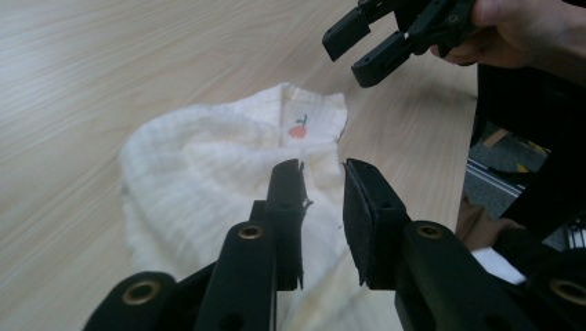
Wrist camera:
depth at point 559,48 ... 24.5 centimeters
point 170,192 range from camera ... 16.1 centimeters
point 242,200 camera depth ... 17.3 centimeters
greater camera distance (point 170,222, point 89,73) ... point 89,73
depth at point 430,25 ... 20.1 centimeters
range point 242,200 to point 170,192 ... 3.9 centimeters
point 112,239 z-depth ... 16.2 centimeters
